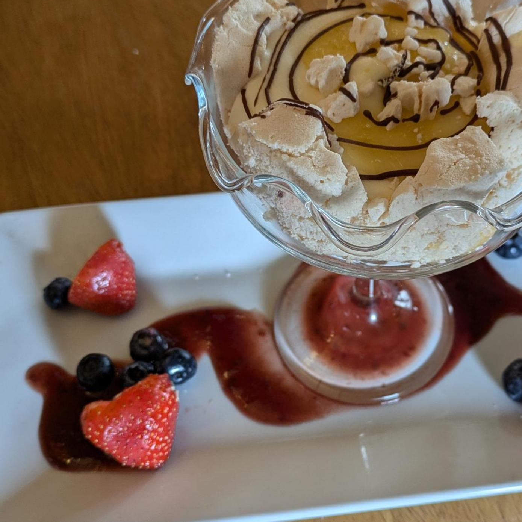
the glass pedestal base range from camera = 30.9 cm.
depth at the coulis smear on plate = 28.4 cm.
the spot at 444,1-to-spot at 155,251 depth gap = 4.7 cm.
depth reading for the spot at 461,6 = 26.4 cm.
